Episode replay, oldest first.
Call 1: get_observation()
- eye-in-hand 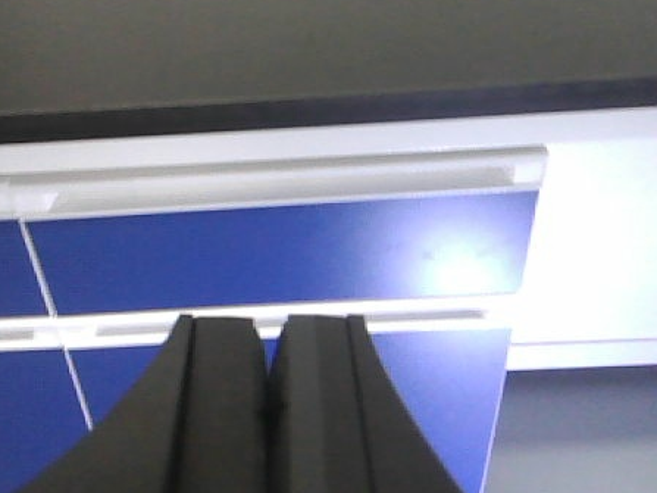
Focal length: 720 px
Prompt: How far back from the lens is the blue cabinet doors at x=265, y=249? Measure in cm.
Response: about 53.7 centimeters

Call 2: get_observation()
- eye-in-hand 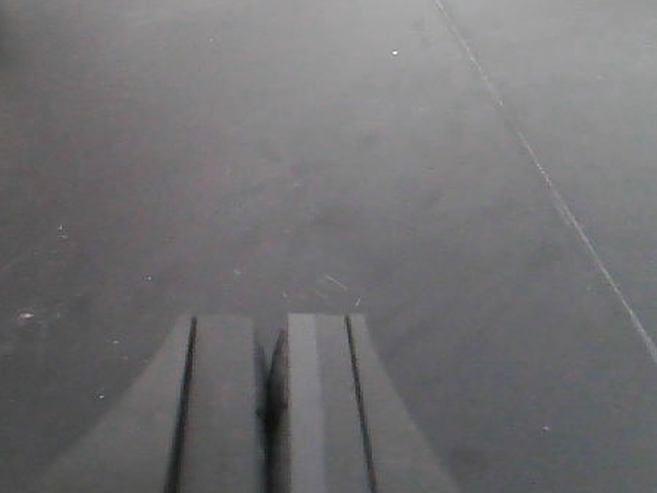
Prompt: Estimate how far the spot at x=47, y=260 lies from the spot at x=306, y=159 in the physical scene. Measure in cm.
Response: about 14.9 centimeters

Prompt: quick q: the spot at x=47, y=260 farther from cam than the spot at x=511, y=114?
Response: no

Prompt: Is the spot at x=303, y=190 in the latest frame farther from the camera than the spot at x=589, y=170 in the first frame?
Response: no

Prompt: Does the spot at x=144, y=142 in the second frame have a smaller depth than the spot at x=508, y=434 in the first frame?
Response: yes

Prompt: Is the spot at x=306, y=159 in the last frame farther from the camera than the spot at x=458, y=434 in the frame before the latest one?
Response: no

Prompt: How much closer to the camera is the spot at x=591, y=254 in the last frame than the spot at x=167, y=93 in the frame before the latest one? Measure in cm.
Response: 9.0 centimeters

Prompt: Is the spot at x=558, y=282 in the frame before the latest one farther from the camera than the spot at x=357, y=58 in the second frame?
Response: yes

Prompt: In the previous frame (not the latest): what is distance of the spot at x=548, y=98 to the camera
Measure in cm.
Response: about 44.0 centimeters

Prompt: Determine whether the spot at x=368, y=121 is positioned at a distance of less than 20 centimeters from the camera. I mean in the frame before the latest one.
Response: no

